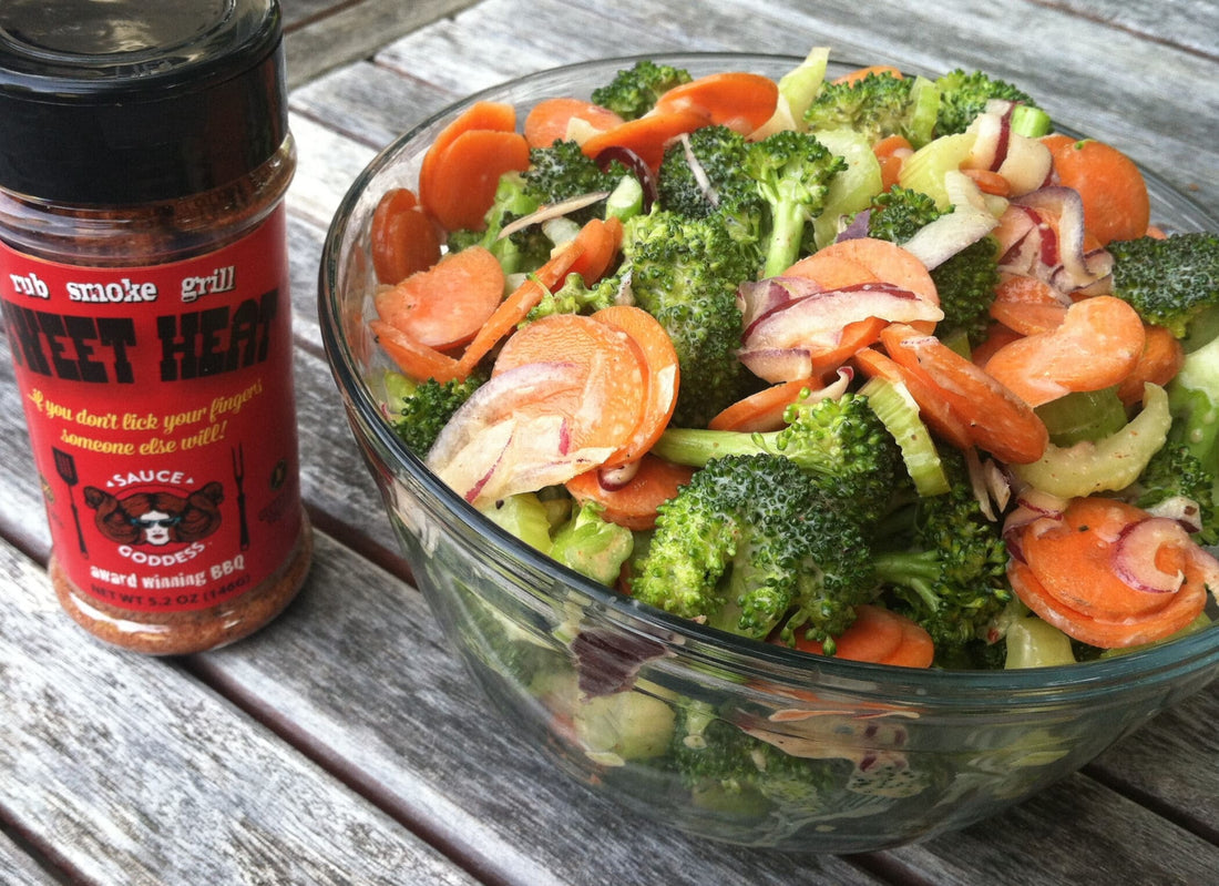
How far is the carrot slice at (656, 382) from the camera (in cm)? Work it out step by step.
Opposite edges: (622, 305), (633, 463)
True span ≈ 3.1 cm
Span in the image = √((633 - 622)² + (463 - 305)²) = 158 px
Focal length ≈ 1330 px
Distance = focal length · true span / span in the image = 1330 · 3.1 / 158 = 26.1 cm
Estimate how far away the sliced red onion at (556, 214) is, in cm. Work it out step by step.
Opposite edges: (498, 233), (606, 192)
True span ≈ 2.7 cm
Span in the image = √((606 - 498)² + (233 - 192)²) = 116 px
Distance = focal length · true span / span in the image = 1330 · 2.7 / 116 = 31.0 cm
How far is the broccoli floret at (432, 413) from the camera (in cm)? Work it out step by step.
Opposite edges: (475, 377), (414, 455)
True span ≈ 2.0 cm
Span in the image = √((475 - 414)² + (455 - 377)²) = 99 px
Distance = focal length · true span / span in the image = 1330 · 2.0 / 99 = 26.9 cm
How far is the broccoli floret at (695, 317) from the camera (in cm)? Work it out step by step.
Opposite edges: (643, 215), (705, 425)
True span ≈ 4.6 cm
Span in the image = √((705 - 643)² + (425 - 215)²) = 219 px
Distance = focal length · true span / span in the image = 1330 · 4.6 / 219 = 27.9 cm
